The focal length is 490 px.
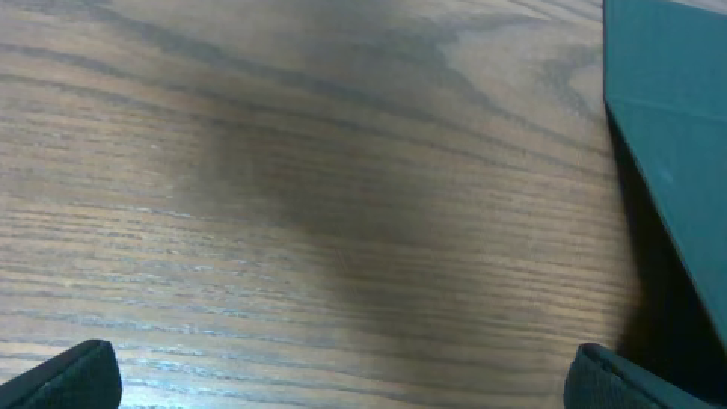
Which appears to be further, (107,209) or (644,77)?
(644,77)

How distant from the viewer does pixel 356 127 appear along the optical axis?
0.261 metres

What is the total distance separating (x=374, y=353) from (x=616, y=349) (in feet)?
0.459

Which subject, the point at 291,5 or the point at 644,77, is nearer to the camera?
the point at 291,5

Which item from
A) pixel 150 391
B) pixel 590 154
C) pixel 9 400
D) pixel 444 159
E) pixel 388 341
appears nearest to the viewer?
pixel 9 400

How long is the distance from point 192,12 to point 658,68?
0.943 feet

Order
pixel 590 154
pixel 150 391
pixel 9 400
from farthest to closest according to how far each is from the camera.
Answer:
pixel 590 154, pixel 150 391, pixel 9 400

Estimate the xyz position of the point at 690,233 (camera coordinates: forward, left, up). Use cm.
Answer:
(27.5, -17.8, -1.6)

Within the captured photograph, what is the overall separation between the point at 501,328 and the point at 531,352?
0.021 m

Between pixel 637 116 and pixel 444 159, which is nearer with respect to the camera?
pixel 444 159

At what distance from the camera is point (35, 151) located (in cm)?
21.8

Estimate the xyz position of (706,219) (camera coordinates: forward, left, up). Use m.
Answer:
(0.284, -0.193, -0.008)

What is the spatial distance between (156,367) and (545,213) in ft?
0.715

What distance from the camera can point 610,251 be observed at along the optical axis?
0.949 ft

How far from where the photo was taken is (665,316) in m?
0.292

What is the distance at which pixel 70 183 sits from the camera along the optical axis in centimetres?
22.0

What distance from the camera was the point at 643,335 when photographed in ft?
0.939

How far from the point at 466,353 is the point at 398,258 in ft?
0.198

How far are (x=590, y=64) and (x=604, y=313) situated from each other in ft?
0.492

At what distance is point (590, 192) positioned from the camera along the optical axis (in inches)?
11.50

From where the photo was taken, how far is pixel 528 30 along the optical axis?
0.299 m

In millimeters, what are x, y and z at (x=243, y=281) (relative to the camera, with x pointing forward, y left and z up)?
(234, 58, -37)

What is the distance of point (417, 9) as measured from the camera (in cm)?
28.1
